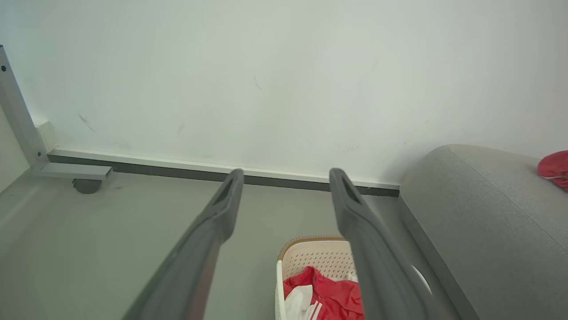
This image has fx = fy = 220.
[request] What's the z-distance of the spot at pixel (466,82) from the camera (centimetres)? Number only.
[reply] 66.3
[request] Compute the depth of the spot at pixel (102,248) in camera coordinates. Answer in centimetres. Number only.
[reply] 49.3
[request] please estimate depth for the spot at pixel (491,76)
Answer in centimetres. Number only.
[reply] 65.9
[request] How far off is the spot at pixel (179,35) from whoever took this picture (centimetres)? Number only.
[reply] 50.5
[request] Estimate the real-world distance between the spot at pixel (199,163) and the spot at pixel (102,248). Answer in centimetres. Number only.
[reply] 33.6
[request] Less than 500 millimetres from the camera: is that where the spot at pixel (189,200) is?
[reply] no
